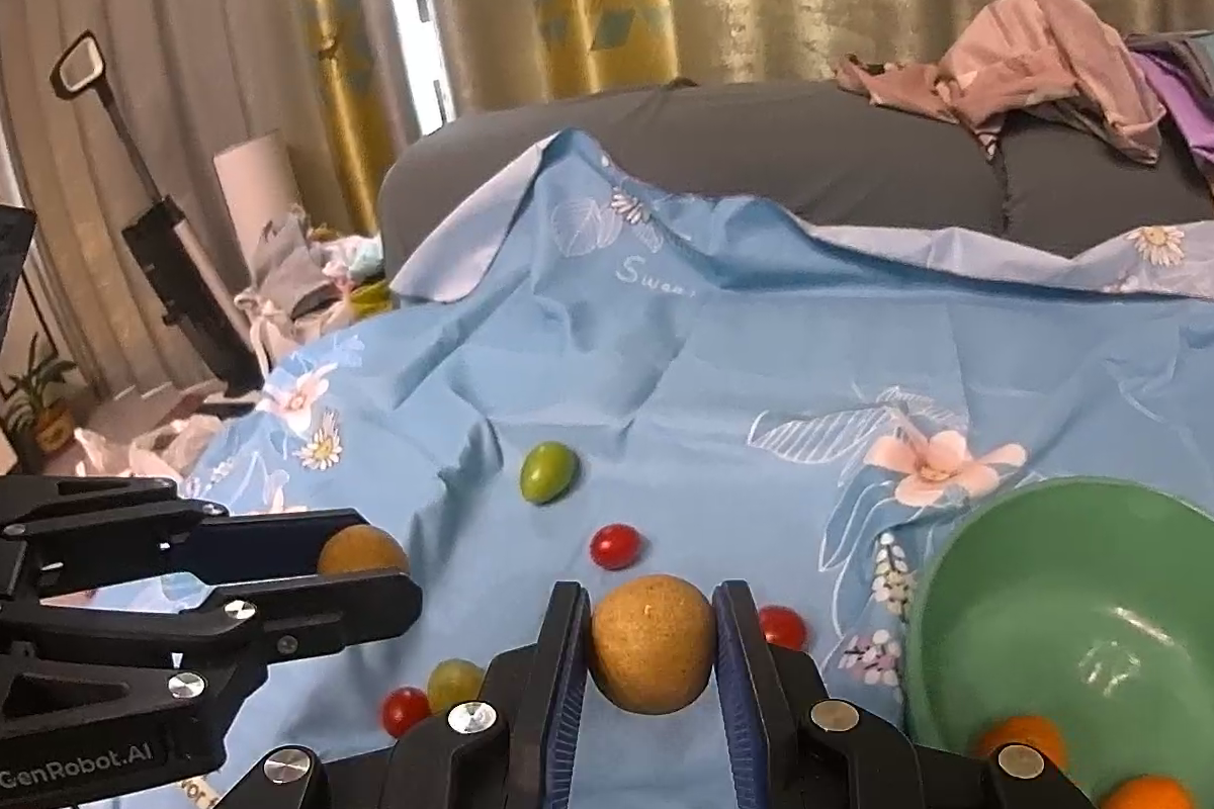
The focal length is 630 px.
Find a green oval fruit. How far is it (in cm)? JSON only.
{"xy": [549, 468], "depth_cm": 40.3}
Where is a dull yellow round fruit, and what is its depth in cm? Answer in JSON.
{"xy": [651, 623], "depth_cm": 10.4}
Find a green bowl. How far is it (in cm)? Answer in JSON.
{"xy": [1106, 610], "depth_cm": 25.3}
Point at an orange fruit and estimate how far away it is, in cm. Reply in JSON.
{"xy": [1027, 728], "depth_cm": 20.0}
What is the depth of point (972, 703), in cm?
24.0
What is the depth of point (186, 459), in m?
0.66
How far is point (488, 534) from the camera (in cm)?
39.2
